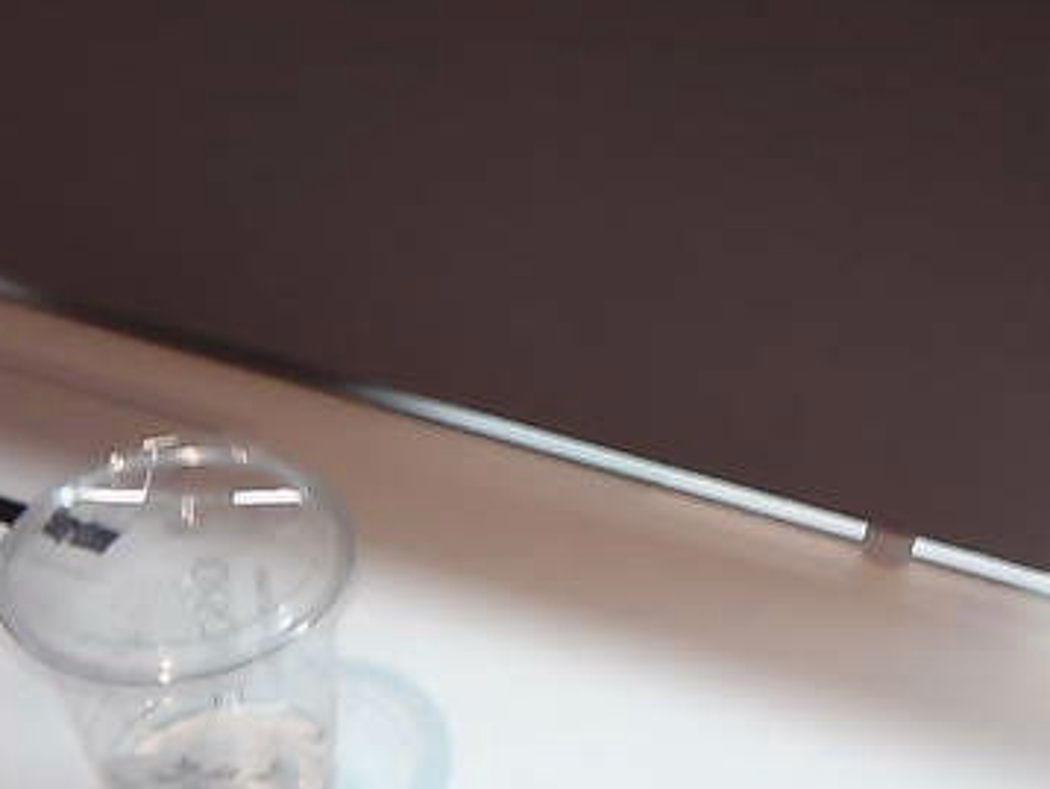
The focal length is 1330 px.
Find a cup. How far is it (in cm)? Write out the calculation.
Position in the image: (177, 579)
Endpoints: (86, 745), (335, 607)
Size in the image = √((335 - 86)² + (745 - 607)²) = 285 px
True size ≈ 8.0 cm
Depth = focal length · true size / size in the image = 1330 · 8.0 / 285 = 37.3 cm
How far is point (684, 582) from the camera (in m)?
0.60
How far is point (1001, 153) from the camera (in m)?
0.45
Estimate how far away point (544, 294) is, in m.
0.56
